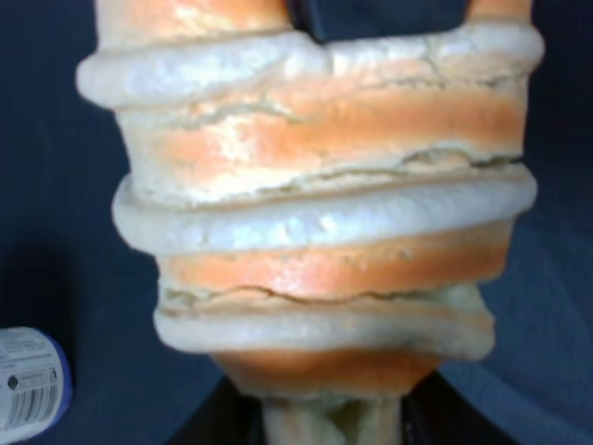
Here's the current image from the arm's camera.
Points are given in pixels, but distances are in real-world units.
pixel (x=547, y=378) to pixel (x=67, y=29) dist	34.5 cm
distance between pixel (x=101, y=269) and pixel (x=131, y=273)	2.4 cm
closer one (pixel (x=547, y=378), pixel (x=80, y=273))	pixel (x=547, y=378)
